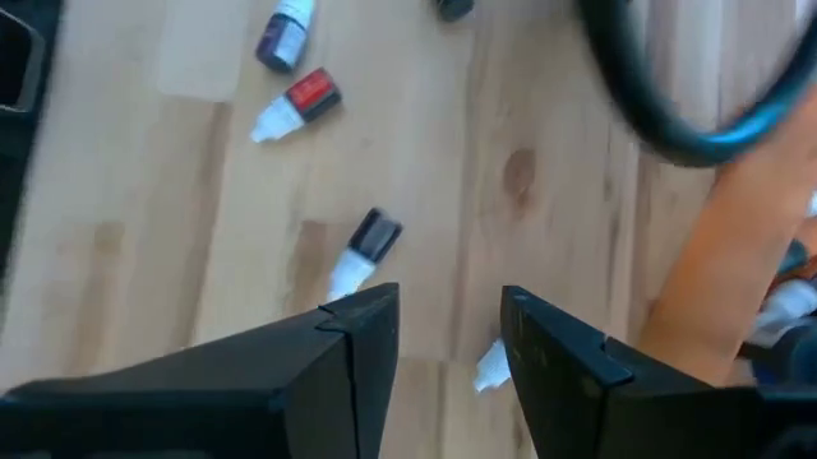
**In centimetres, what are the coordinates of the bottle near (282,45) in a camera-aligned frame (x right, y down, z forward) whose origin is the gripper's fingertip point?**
(-7.6, -10.9, 9.1)

